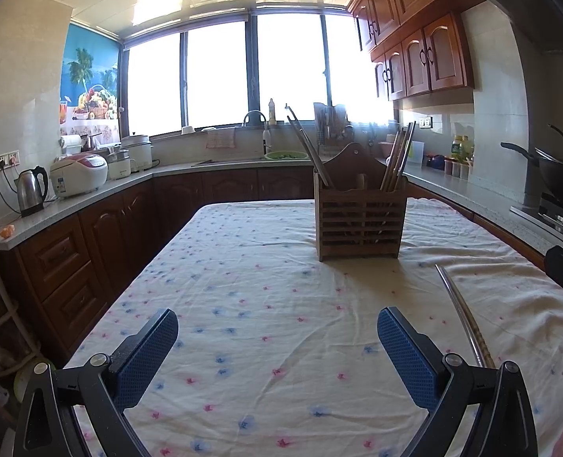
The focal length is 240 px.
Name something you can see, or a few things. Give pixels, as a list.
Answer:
- windows [256,71]

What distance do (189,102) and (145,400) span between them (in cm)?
236.1

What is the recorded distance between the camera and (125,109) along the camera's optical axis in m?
1.867

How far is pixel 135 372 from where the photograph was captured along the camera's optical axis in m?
0.063

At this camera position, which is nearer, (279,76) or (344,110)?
(344,110)

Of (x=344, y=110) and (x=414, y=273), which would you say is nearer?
(x=414, y=273)

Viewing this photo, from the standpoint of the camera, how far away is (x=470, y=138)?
102.4 cm

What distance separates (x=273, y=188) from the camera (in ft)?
4.874

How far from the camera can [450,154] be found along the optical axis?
1260mm

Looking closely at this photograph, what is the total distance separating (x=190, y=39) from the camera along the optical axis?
1.710 m

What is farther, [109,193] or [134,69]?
[134,69]

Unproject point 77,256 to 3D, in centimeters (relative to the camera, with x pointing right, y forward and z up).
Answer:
(-86.3, 76.4, -10.6)

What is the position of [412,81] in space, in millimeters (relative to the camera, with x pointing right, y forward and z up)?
(826, 1168, 938)

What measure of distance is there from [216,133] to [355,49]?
1473 mm

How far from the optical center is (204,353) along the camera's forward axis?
209 millimetres

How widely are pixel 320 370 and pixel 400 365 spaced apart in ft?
0.435

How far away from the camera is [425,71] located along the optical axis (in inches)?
38.66

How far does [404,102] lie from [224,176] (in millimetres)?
1498
